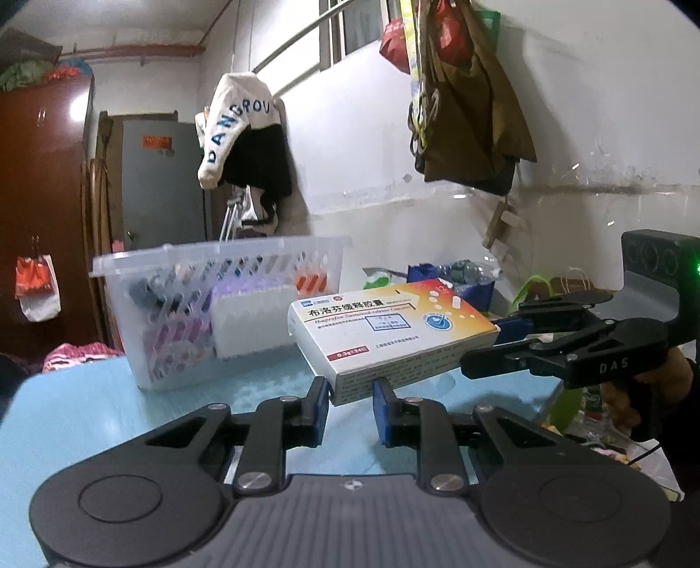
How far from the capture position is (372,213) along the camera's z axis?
3.801 ft

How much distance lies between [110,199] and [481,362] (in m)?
2.92

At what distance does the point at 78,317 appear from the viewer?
1.68 meters

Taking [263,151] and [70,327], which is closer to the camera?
[263,151]

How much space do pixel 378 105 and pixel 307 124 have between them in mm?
438

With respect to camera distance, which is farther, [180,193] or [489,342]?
[180,193]

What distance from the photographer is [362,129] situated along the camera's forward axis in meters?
1.10

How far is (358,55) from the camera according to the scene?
40.44 inches

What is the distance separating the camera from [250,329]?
316 mm

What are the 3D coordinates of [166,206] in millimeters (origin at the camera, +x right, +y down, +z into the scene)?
(-1517, -855, 2282)

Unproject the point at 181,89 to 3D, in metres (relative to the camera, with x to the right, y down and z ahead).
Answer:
(-1.619, -2.108, 2.259)

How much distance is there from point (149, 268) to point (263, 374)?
0.15 metres

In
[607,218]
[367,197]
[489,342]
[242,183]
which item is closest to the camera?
[489,342]

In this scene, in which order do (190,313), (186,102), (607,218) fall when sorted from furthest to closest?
(186,102), (607,218), (190,313)

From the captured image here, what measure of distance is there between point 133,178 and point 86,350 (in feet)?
5.80

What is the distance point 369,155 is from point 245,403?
107.7 centimetres

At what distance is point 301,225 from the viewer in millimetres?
1486

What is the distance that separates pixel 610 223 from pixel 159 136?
2.95 meters

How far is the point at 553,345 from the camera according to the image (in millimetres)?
162

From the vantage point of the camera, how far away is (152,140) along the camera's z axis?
2.05m

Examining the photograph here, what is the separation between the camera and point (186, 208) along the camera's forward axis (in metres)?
2.42

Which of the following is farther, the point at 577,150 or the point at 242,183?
the point at 242,183

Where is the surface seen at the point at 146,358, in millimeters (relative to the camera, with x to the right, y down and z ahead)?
(-182, 42, 248)
